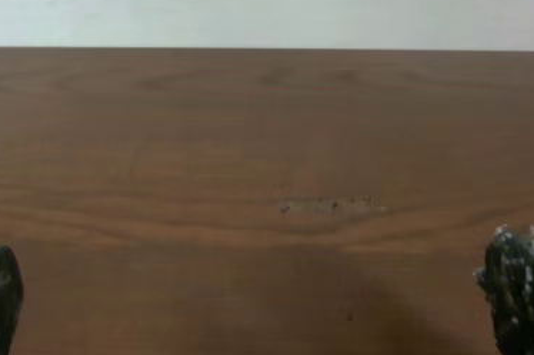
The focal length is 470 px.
Distance from the end of the fingers to the wood grain seen at 116,158, please.
Options: 6.4 inches | 54.5 inches | 26.7 inches | 13.0 inches
13.0 inches
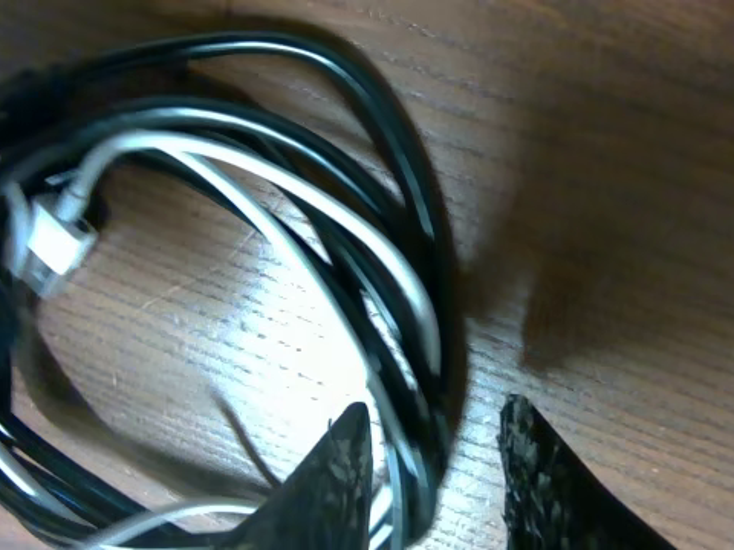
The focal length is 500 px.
Distance from the end of the fingers to the wood grain seen at 672,139, please.
Options: 5.7 inches | 2.9 inches
2.9 inches
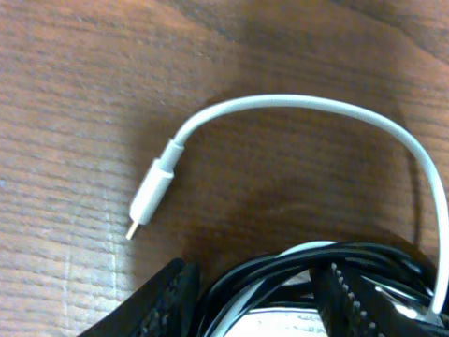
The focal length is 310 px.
Distance from the end of the fingers to the wood grain seen at 85,74, please.
Options: 8.5 inches | 5.1 inches | 1.9 inches | 3.1 inches
3.1 inches
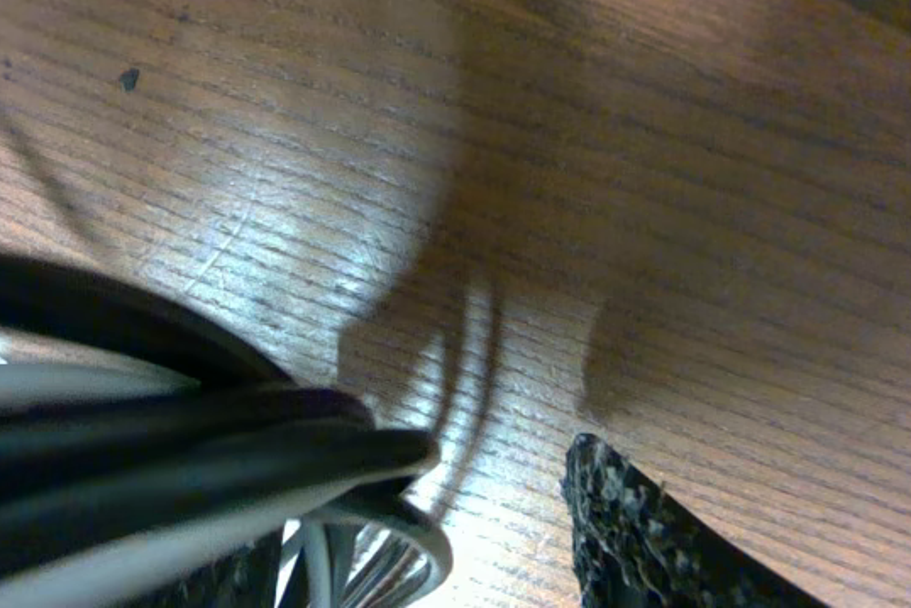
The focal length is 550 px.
Distance from the end of the fingers to the wood grain seen at 559,217, please.
Options: 2.2 inches | 4.2 inches
2.2 inches
